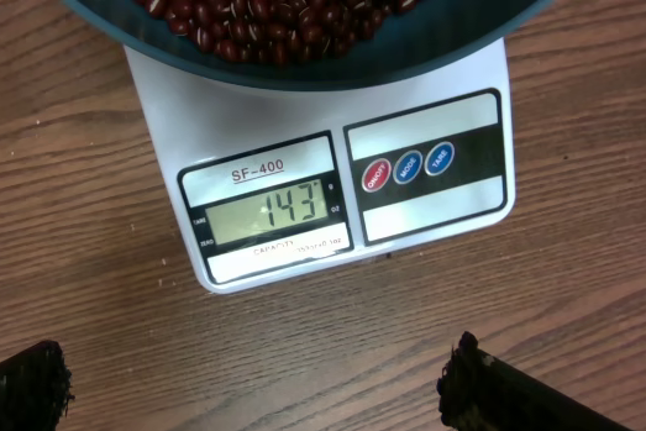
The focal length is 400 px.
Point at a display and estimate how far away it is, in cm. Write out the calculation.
Position in the image: (283, 208)
Opposite edges: (211, 227), (324, 196)
Apparent size = sqrt((324 - 211)**2 + (227 - 196)**2) = 117 px
Actual size ~ 5.2 cm
Distance = focal length * actual size / apparent size = 400 * 5.2 / 117 = 17.8 cm
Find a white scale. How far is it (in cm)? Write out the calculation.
Position in the image: (319, 179)
Opposite edges: (162, 170), (513, 162)
Apparent size = sqrt((513 - 162)**2 + (170 - 162)**2) = 351 px
Actual size ~ 15.5 cm
Distance = focal length * actual size / apparent size = 400 * 15.5 / 351 = 17.7 cm
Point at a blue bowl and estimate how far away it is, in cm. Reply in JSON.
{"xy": [469, 25], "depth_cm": 9.9}
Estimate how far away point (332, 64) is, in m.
0.133
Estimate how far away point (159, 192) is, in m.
0.194
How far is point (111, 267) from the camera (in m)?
0.200
